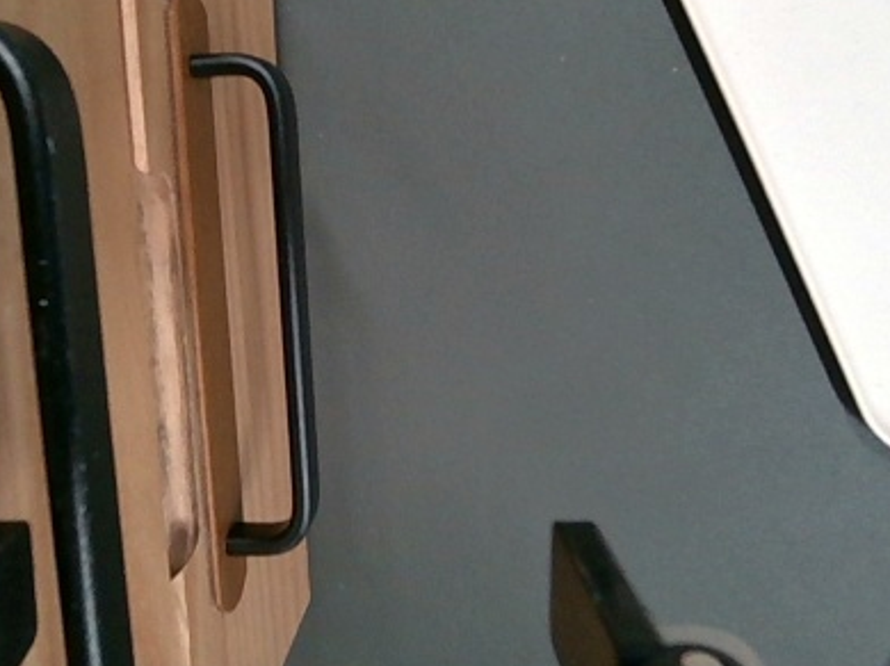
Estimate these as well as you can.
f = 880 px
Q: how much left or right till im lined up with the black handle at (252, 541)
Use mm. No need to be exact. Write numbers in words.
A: Left: twenty millimetres
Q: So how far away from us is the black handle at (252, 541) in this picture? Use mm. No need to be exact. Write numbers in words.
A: Two hundred ninety-eight millimetres
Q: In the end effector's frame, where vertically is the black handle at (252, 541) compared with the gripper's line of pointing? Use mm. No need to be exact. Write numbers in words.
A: Down: sixty-nine millimetres
